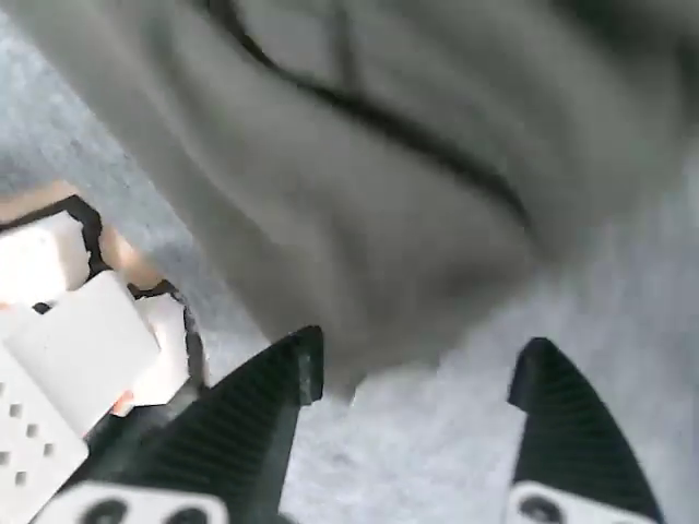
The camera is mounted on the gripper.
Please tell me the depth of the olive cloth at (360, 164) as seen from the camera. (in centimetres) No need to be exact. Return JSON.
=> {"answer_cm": 16}
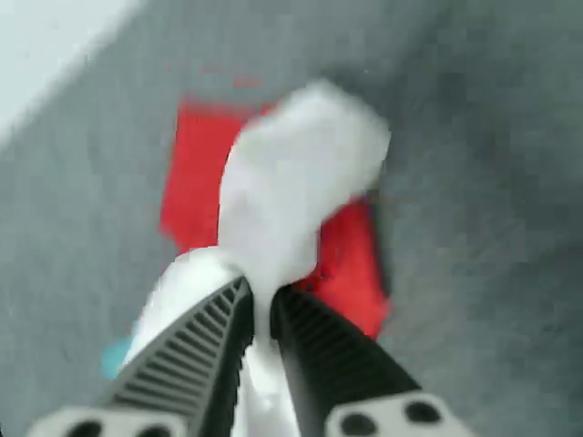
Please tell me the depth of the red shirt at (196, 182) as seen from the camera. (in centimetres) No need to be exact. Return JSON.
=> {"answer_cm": 34}
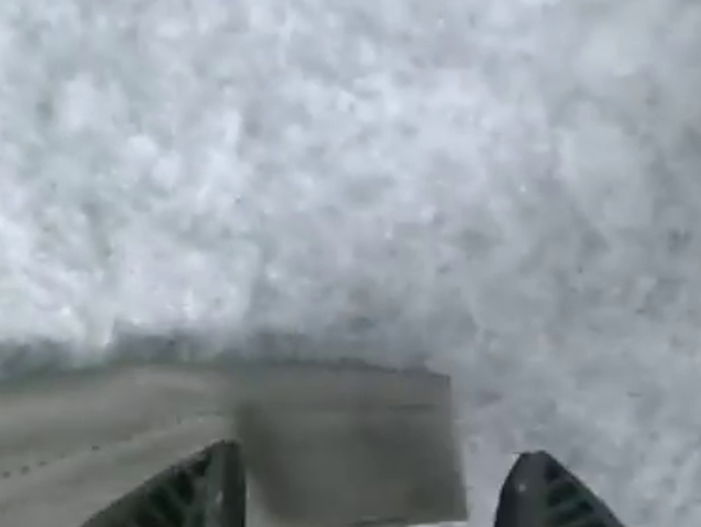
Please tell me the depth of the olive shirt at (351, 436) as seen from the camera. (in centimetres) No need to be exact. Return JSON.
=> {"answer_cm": 14}
